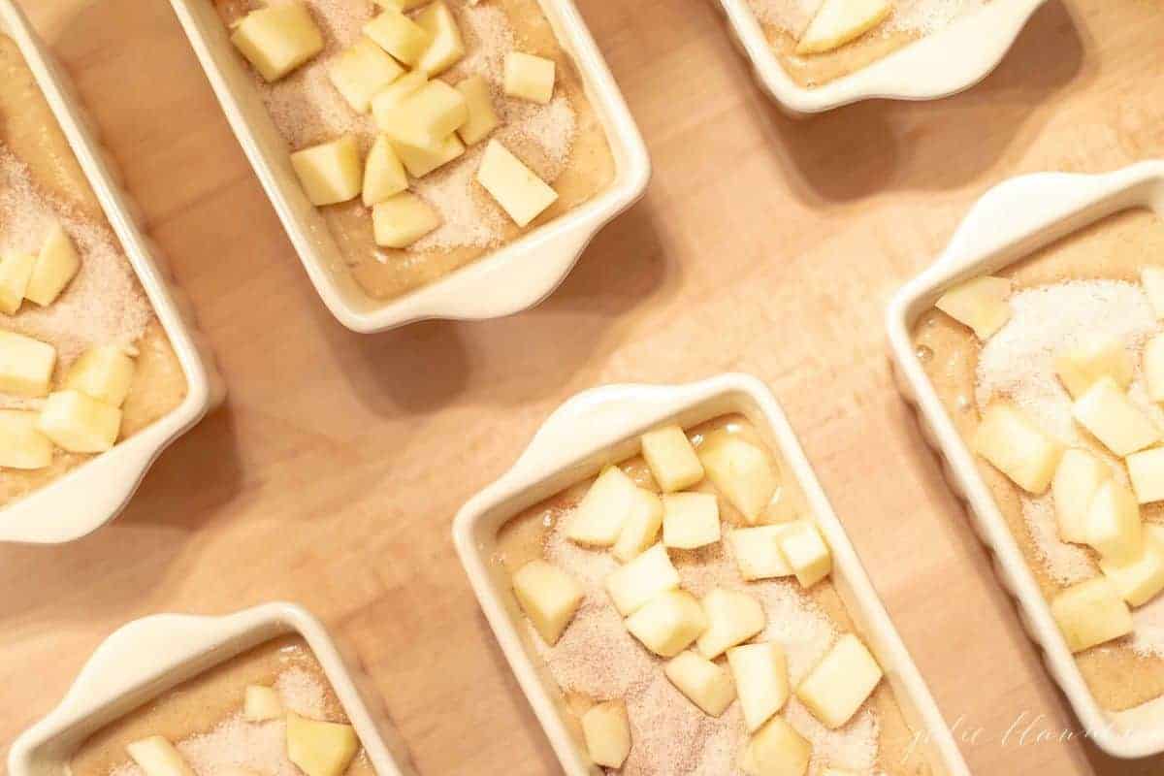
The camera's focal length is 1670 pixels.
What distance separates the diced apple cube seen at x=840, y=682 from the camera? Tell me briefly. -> About 12.9in.
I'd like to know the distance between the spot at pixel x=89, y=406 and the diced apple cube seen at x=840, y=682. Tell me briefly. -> Just about 6.2in.
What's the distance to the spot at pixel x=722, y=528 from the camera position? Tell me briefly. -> About 13.4in from the camera.
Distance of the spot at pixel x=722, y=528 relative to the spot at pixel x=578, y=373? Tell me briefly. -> Approximately 1.8in.
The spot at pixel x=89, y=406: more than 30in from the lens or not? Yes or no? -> no
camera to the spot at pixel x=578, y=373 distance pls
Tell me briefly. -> I'd say 13.9in.
